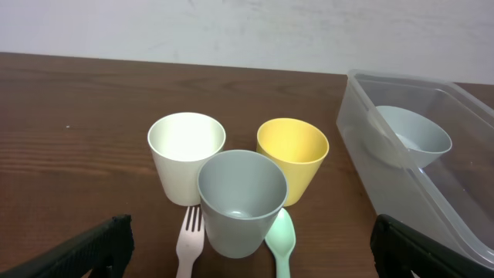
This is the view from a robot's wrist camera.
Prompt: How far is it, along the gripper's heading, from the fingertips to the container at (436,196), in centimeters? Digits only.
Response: 9.5

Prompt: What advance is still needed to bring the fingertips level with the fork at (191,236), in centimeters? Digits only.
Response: 11.2

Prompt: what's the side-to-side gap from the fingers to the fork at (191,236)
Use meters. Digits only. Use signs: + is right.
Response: -0.058

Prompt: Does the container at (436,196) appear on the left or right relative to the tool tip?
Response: right

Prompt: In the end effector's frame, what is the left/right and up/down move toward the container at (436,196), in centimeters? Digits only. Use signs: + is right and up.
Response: (15.7, -6.2)

